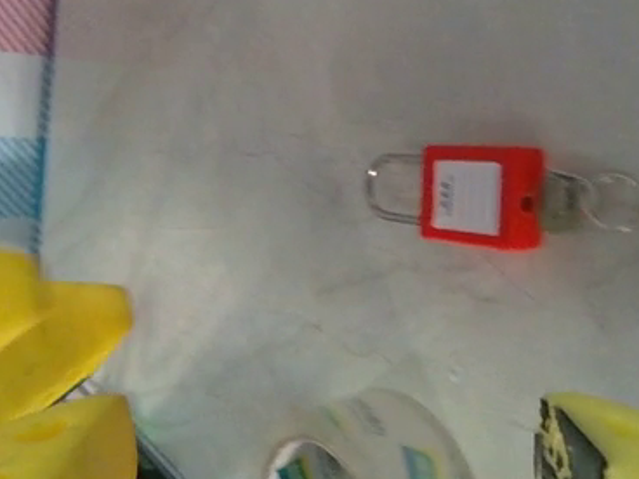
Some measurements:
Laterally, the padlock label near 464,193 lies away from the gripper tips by 5.3 centimetres right.
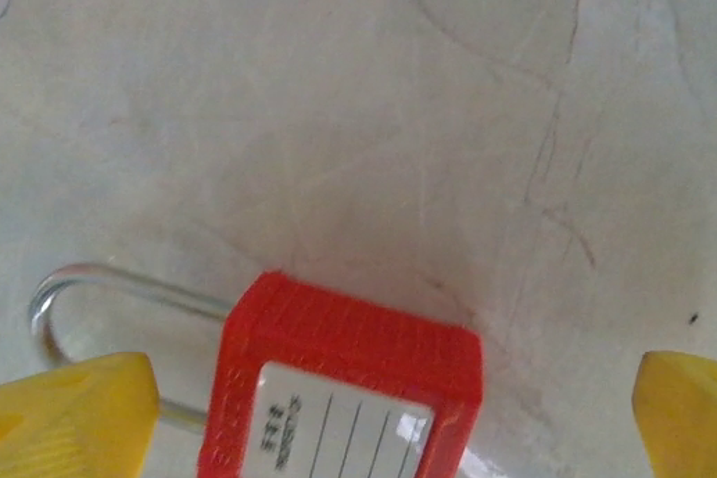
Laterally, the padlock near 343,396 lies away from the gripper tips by 0.9 centimetres left.
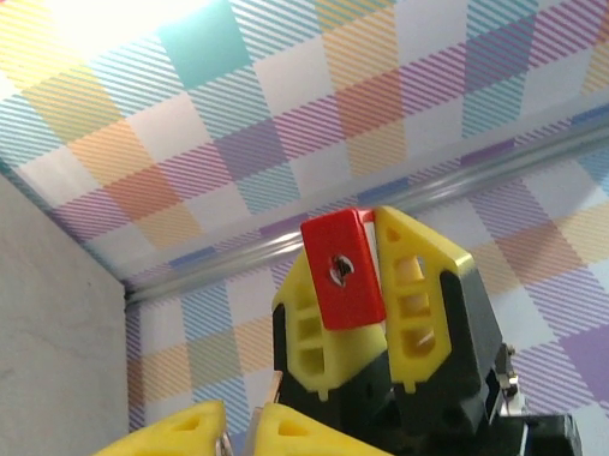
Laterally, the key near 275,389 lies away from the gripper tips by 1.3 centimetres right.
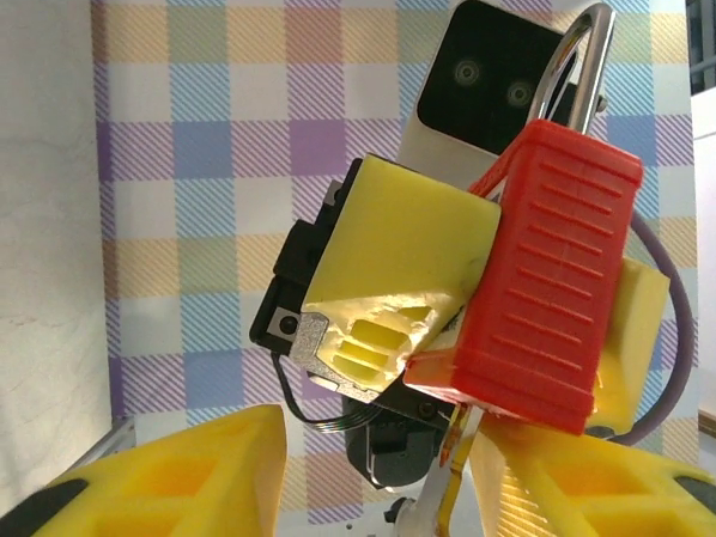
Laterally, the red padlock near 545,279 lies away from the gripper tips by 2.4 centimetres right.
